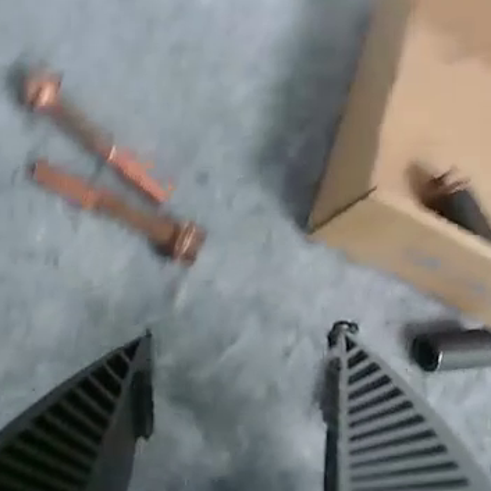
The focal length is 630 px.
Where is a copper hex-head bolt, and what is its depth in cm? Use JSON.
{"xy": [180, 239], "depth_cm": 25.2}
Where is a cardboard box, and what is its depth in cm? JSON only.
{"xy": [483, 79], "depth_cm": 34.7}
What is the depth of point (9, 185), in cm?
25.3
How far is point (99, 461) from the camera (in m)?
0.095
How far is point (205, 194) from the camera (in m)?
0.278
